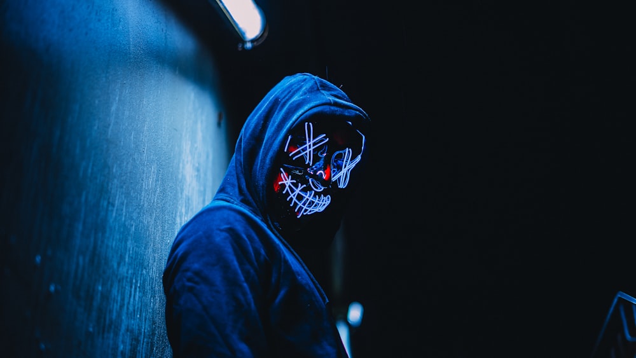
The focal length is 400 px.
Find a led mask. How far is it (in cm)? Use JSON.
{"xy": [315, 171], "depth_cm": 68.1}
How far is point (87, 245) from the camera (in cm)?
45.5
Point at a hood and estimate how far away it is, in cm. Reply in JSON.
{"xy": [273, 135], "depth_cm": 63.5}
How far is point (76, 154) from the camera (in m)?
0.450
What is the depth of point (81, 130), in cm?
45.8
